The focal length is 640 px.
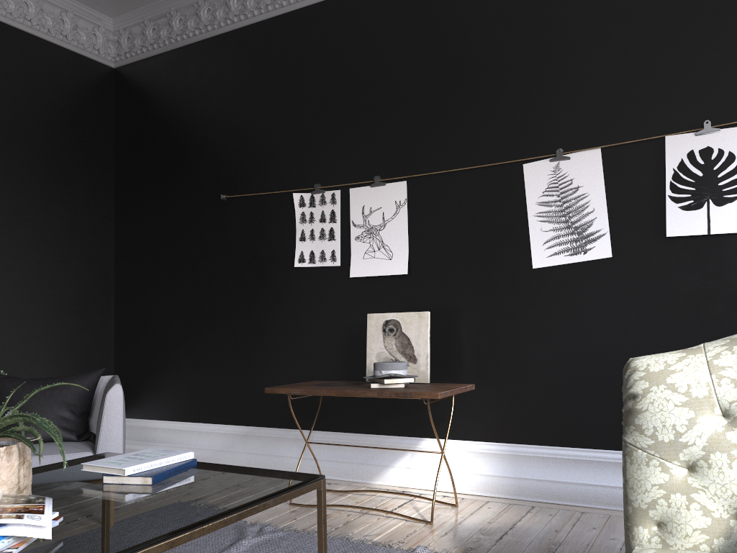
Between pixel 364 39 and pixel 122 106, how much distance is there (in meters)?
2.54

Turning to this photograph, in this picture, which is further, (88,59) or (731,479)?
(88,59)

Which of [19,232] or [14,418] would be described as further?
[19,232]

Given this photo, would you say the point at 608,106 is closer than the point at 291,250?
Yes

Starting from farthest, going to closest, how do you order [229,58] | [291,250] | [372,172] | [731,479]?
[229,58] > [291,250] > [372,172] > [731,479]

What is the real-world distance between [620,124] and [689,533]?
8.59 feet

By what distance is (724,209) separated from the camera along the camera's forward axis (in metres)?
3.43

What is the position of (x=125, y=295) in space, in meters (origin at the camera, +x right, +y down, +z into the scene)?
(-2.17, 0.06, 5.70)

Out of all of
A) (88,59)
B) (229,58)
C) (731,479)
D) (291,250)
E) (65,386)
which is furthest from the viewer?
(88,59)

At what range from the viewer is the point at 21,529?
137cm

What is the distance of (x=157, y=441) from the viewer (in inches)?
213

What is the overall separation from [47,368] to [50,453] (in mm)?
2128

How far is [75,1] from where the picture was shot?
543cm

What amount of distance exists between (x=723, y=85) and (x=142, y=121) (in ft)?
14.9

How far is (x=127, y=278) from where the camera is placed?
224 inches

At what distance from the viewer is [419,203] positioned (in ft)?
14.2

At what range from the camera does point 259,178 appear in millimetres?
5013

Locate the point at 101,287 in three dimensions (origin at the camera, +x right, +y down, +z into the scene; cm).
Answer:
(-237, -1, 567)

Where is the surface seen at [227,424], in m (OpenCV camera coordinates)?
(-1.12, 1.07, 5.06)

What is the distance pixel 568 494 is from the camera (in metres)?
3.73

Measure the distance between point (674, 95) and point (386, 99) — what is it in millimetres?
1846

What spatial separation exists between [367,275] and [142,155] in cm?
259

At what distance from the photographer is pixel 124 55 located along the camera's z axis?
18.9ft
